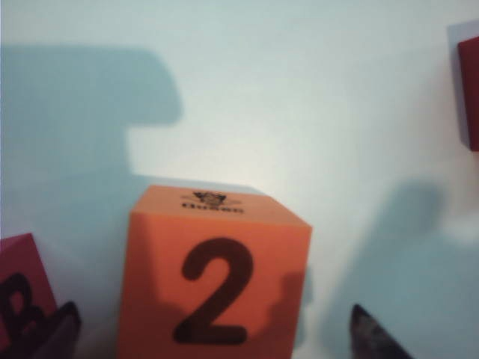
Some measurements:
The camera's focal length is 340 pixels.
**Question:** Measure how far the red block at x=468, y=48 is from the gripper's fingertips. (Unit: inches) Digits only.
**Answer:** 5.9

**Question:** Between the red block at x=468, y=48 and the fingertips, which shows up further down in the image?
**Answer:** the fingertips

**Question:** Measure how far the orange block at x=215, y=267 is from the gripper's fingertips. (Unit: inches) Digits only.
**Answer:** 0.5

